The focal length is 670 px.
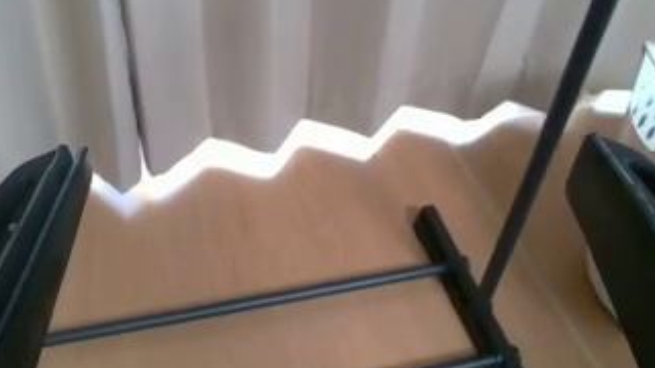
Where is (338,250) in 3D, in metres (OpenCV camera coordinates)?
(0.017, 0.107, 1.081)

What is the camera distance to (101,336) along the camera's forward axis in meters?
0.92

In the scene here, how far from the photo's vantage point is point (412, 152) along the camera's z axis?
4.182ft

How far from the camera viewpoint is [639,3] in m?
1.25

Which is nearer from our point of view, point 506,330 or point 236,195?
point 506,330

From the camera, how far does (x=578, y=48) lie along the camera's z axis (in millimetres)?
677

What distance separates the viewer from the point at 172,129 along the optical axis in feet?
3.57

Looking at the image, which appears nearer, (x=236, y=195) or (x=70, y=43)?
(x=70, y=43)

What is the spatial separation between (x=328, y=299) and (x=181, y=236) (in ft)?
0.86

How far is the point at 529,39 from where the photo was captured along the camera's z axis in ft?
4.13

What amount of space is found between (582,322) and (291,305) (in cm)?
43.4

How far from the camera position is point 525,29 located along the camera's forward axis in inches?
48.41

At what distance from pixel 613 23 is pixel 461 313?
636 millimetres

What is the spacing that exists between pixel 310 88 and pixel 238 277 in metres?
0.37

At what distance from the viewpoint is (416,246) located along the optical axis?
3.604ft

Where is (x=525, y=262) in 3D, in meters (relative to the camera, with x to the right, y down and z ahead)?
(0.315, 0.126, 1.094)

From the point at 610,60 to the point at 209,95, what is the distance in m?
0.78

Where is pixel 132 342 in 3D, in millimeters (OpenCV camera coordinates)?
(-276, 224, 924)

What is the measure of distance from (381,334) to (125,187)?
1.580 feet

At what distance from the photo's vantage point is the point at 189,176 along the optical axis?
3.848 feet

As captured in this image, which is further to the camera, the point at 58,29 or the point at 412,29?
the point at 412,29
